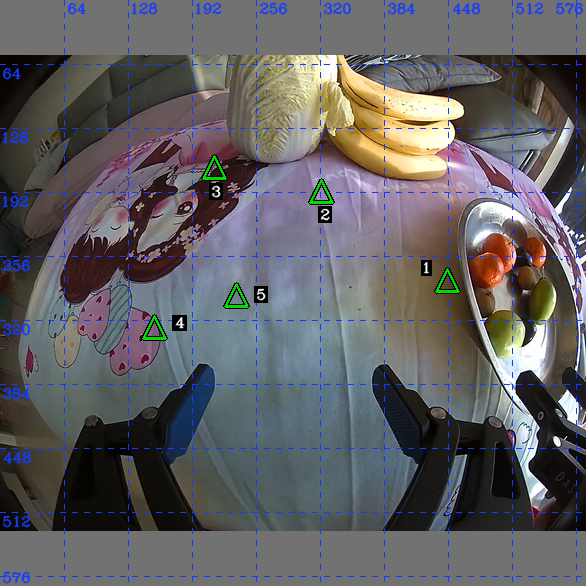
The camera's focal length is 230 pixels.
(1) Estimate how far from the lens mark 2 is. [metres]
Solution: Roughly 0.201 metres from the viewpoint.
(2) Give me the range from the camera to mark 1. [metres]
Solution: Maybe 0.159 metres.
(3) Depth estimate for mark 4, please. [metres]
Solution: 0.165 metres, roughly.
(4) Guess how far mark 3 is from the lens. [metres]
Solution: Roughly 0.236 metres.
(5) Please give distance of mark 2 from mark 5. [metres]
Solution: Just about 0.133 metres.
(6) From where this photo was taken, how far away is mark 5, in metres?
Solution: Roughly 0.169 metres.
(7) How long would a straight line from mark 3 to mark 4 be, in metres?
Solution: That's roughly 0.209 metres.
